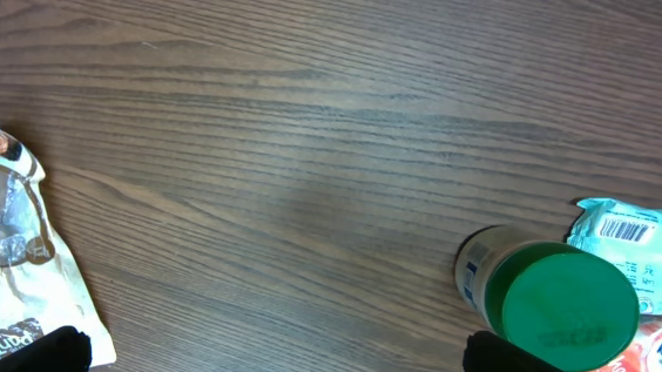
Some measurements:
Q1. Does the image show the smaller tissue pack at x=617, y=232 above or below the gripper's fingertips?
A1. Above

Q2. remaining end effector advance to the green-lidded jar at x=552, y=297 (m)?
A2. 0.087m

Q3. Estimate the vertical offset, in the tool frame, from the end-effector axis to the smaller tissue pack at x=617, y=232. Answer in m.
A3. 0.044m down

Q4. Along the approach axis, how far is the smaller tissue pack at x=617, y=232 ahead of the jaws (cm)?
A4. 14.7cm

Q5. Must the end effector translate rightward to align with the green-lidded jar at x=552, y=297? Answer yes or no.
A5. Yes

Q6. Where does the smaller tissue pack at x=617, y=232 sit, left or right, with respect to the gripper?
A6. Right

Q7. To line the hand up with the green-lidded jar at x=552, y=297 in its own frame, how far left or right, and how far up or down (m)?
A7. 0.138m right, 0.051m down

